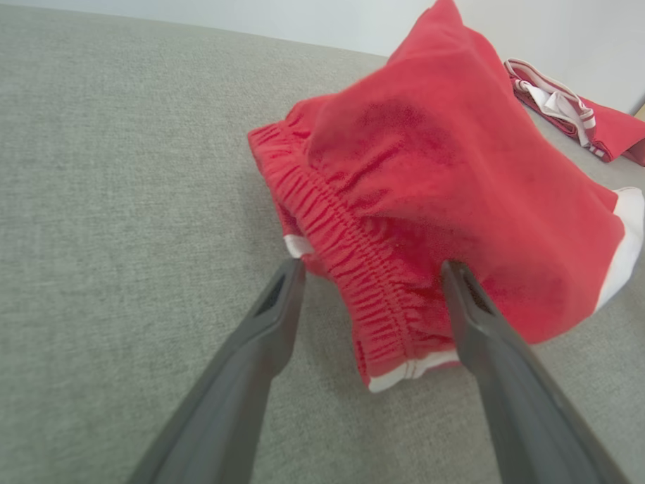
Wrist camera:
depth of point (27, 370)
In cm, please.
10.3 cm.
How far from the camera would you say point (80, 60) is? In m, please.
0.217 m.
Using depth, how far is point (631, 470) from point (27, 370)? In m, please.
0.244 m.
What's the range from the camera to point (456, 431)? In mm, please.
125 mm.
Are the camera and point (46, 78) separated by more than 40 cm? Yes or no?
No.
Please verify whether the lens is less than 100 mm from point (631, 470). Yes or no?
No.
